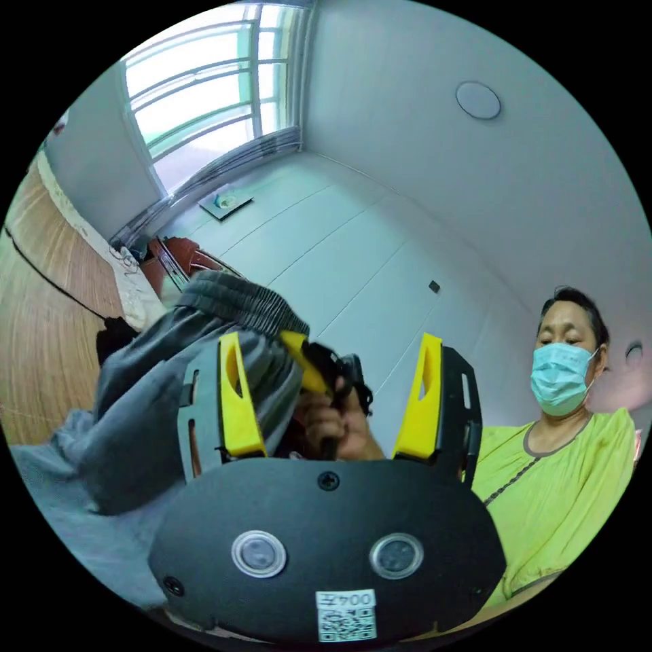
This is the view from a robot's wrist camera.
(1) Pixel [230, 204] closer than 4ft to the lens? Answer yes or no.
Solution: no
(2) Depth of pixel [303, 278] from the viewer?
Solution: 5.4ft
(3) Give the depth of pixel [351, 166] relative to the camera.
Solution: 7.2ft
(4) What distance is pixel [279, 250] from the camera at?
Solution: 5.6ft
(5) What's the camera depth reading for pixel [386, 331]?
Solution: 5.3ft
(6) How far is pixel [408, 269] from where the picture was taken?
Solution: 5.9ft
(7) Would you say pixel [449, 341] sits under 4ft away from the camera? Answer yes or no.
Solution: no
